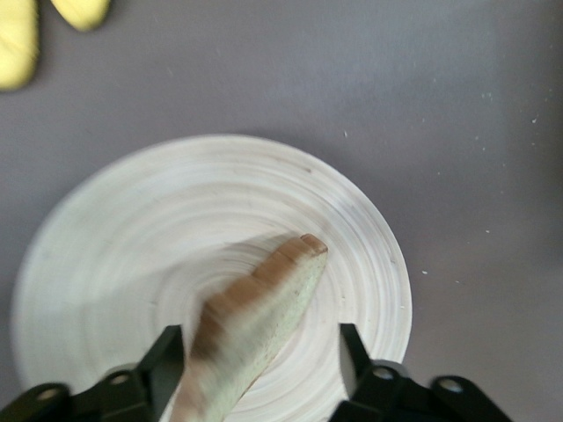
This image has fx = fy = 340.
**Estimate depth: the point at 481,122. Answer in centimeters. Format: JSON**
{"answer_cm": 30.3}

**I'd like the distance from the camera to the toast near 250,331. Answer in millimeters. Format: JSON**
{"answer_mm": 165}

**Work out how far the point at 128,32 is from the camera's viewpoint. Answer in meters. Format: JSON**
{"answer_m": 0.246}

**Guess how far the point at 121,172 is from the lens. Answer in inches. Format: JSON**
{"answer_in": 9.0}

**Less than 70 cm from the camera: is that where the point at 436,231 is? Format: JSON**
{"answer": true}

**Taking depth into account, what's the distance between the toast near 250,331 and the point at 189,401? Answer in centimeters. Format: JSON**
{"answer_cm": 4.0}

